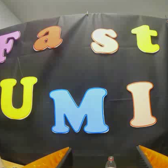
(1) Camera distance of the spot at pixel (56, 84)? Roughly is fine. Answer in a sentence.
Solution: Judging by eye, the spot at pixel (56, 84) is 77 cm from the camera.
(2) What's the z-distance of the spot at pixel (142, 73) from the camera? Roughly is fine. Answer in a sentence.
Solution: Looking through the camera, the spot at pixel (142, 73) is about 69 cm away.
(3) Give me the direct distance from the spot at pixel (49, 64) to the spot at pixel (80, 133). Roughly is fine. Answer in a sentence.
Solution: The distance from the spot at pixel (49, 64) to the spot at pixel (80, 133) is 52 cm.
(4) Range to the spot at pixel (10, 167)? Roughly is fine. Answer in a sentence.
Solution: The camera sees the spot at pixel (10, 167) at a depth of 66 cm.
